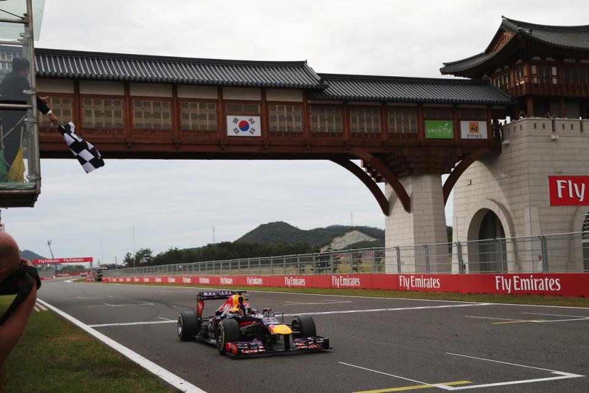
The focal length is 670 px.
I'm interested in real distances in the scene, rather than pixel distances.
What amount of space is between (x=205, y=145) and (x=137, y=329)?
1994 cm

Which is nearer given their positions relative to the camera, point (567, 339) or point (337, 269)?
point (567, 339)

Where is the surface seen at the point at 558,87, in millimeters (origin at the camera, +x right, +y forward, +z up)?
(15781, 40156, 6522)

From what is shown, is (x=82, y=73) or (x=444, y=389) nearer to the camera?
(x=444, y=389)

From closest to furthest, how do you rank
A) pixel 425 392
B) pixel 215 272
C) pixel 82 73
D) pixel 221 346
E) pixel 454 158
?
pixel 425 392 → pixel 221 346 → pixel 82 73 → pixel 454 158 → pixel 215 272

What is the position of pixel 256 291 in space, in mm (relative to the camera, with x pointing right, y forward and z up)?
(-2064, 36094, -5102)

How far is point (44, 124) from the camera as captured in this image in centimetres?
3206

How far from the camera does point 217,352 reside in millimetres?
11602

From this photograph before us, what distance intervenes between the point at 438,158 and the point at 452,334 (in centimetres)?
2741

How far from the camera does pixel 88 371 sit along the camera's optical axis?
32.1 feet

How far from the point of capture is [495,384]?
25.9 feet

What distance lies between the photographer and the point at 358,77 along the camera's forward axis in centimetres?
3994

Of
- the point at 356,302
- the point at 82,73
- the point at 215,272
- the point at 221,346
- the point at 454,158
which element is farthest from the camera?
the point at 215,272

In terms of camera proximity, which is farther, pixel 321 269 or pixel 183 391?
pixel 321 269

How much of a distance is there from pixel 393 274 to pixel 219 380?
22.0m

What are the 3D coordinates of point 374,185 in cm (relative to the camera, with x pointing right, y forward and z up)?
(496, 4153, 67)

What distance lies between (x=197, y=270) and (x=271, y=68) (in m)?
25.2

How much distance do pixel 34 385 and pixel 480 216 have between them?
37.8 meters

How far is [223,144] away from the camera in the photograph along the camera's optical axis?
1389 inches

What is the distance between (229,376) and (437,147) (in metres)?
32.1

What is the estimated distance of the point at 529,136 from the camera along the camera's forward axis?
127 ft

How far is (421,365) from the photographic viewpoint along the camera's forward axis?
30.9 feet

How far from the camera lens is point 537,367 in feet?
29.5
